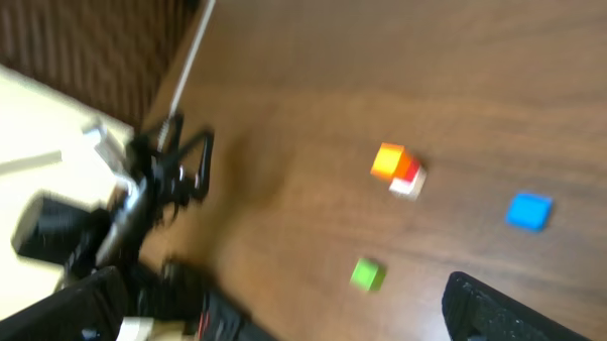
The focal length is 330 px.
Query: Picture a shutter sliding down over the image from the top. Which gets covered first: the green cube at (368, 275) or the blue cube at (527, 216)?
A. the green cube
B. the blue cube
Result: B.
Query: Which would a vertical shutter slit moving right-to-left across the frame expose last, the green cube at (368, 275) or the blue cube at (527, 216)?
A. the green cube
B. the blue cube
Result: A.
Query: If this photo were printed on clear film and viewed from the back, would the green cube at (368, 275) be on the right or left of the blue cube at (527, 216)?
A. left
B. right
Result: B.
